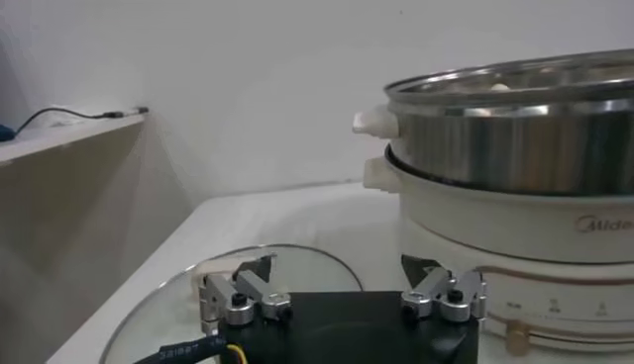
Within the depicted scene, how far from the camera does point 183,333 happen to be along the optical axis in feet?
1.182

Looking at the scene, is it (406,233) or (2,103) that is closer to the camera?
(406,233)

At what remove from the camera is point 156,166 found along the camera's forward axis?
2.520 ft

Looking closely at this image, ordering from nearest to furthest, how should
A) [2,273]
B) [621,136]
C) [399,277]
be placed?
1. [621,136]
2. [399,277]
3. [2,273]

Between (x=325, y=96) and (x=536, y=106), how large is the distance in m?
0.497

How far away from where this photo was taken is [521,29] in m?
0.598

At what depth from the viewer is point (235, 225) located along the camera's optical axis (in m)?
0.616

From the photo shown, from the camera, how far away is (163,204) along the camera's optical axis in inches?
31.59

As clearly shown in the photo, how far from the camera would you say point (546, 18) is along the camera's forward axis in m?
0.589

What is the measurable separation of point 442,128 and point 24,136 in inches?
26.15

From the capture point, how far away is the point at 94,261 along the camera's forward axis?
0.888m

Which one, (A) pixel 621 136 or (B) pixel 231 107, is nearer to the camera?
(A) pixel 621 136

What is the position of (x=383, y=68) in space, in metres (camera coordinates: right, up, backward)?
(0.132, 0.235, -0.646)

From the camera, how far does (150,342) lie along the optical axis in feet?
1.161

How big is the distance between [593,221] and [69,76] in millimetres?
921

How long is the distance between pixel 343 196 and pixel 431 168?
1.268 feet

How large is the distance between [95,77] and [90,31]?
3.64 inches

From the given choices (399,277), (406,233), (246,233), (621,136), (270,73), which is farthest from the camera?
(270,73)

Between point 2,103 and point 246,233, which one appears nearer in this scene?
point 246,233

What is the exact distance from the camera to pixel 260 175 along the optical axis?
29.66 inches

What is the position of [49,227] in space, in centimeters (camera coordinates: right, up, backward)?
(-71.1, -10.5, -85.9)

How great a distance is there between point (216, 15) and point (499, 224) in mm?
631

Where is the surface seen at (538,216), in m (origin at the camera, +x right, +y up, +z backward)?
(0.162, -0.021, -0.238)
